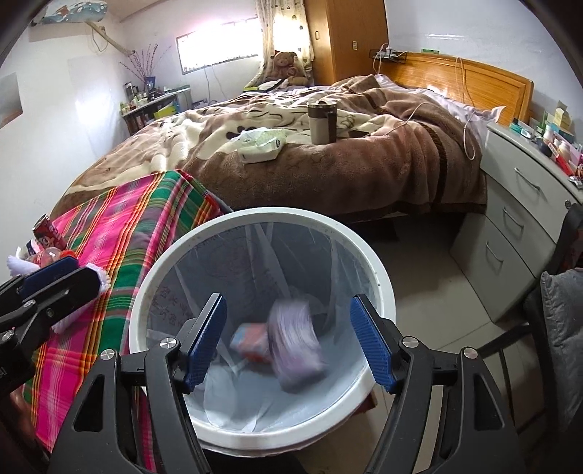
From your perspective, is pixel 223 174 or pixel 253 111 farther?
pixel 253 111

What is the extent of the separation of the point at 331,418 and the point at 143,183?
1.611 feet

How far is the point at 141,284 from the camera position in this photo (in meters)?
0.209

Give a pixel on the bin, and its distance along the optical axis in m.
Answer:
(379,263), 0.182 m

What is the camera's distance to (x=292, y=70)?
1.823 metres

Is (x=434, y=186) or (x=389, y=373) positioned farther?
(x=434, y=186)

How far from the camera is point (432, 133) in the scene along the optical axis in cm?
52.3

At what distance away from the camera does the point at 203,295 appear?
10.54 inches

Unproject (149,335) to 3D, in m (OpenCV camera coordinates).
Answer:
(-0.129, 0.089, 0.172)

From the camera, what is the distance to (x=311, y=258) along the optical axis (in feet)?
0.883

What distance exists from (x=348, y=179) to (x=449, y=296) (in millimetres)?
573

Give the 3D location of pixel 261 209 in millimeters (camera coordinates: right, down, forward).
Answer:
(-28, -38, 259)

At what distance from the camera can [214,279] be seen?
274mm

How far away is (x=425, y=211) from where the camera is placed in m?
0.573

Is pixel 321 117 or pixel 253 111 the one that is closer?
pixel 321 117

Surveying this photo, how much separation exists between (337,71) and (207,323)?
203.3 centimetres

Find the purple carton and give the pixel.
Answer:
[297, 341]

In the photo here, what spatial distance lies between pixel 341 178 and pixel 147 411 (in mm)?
544

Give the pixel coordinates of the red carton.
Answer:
(250, 341)

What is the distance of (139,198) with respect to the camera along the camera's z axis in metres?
0.341
